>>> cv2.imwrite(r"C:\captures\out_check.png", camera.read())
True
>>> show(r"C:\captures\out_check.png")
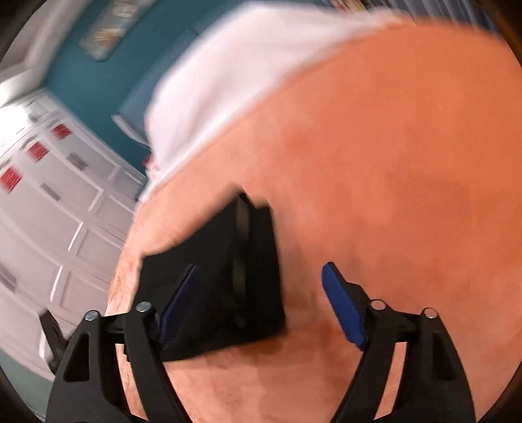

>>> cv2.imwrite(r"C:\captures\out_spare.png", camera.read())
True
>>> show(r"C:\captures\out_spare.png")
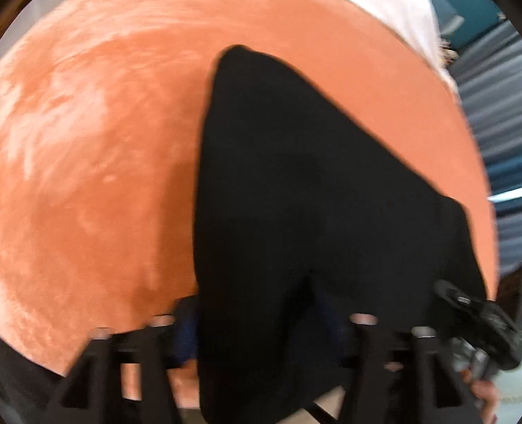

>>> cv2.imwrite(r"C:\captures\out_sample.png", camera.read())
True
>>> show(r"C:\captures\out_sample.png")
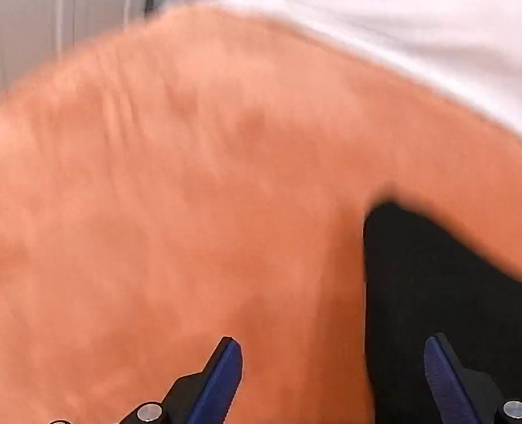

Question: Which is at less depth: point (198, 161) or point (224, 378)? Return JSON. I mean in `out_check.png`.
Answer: {"value": "point (224, 378)"}

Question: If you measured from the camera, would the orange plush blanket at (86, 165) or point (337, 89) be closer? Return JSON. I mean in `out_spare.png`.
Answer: {"value": "orange plush blanket at (86, 165)"}

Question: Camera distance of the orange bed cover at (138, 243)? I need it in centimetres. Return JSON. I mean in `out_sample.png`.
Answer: {"value_cm": 24.0}

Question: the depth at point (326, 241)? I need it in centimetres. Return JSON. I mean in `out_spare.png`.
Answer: {"value_cm": 13.2}

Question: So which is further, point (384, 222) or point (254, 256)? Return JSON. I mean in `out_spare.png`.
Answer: {"value": "point (384, 222)"}

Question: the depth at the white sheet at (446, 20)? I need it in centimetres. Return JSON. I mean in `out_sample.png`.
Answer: {"value_cm": 69.1}

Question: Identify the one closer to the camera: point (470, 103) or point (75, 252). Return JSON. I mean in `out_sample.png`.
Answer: {"value": "point (75, 252)"}

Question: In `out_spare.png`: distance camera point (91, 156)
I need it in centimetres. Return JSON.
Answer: {"value_cm": 10.5}

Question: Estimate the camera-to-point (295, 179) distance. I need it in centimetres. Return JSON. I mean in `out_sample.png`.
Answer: {"value_cm": 32.3}

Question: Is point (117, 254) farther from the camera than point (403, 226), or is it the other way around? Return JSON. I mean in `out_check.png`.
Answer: {"value": "point (117, 254)"}

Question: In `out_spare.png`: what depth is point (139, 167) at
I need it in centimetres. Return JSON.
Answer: {"value_cm": 11.7}

